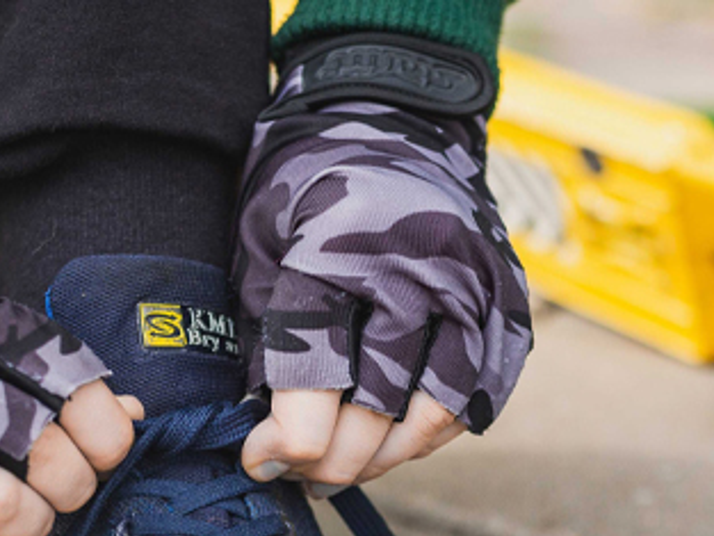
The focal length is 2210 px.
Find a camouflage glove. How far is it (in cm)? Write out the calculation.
Position in the image: (379, 231)
Opposite edges: (347, 39), (402, 413)
Size in pixels = sqrt((402 - 347)^2 + (413 - 39)^2) = 378 px
True size ≈ 9.7 cm
Depth = focal length * true size / size in pixels = 2210 * 9.7 / 378 = 56.7 cm
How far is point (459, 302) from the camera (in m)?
0.562
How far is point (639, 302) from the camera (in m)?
0.947
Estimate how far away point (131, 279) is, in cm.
58.3
